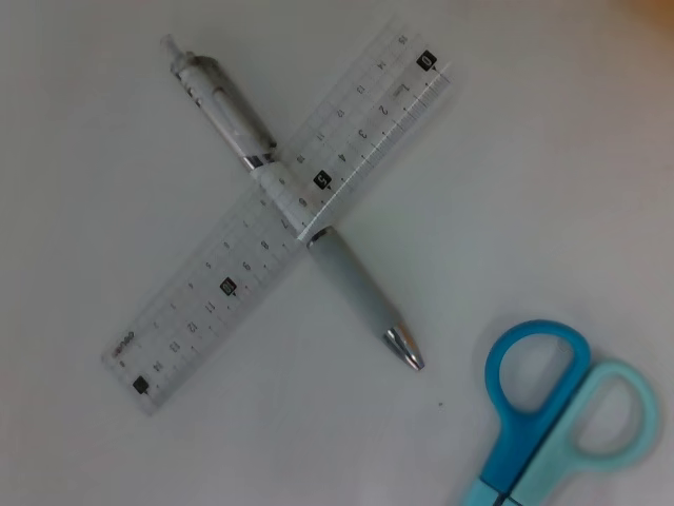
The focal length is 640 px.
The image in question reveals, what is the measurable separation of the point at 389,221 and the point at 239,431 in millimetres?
89

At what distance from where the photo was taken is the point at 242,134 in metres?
0.228

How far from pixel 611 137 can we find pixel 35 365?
0.218 m

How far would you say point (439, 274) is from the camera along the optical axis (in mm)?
213

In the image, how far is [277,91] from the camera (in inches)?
9.07

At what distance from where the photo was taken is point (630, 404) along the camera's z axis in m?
0.198

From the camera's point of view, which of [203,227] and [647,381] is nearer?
[647,381]

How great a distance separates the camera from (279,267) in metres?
0.223

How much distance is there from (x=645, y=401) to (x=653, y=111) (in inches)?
3.57

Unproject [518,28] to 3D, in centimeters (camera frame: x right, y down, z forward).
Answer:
(5.8, -7.6, 21.5)

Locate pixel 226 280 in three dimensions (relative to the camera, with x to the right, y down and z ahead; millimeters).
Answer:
(-42, 9, 227)

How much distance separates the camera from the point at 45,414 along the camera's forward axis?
0.776ft

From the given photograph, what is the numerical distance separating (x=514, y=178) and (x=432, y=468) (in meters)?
0.098

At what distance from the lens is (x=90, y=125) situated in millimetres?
244

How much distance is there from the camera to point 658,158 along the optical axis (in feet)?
0.666

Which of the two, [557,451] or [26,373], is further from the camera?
[26,373]

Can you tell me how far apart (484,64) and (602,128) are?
44 mm

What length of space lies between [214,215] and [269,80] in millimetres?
53

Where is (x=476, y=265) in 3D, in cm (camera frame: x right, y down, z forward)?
(4.4, 0.4, 21.1)

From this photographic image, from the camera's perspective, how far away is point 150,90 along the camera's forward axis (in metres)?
0.241
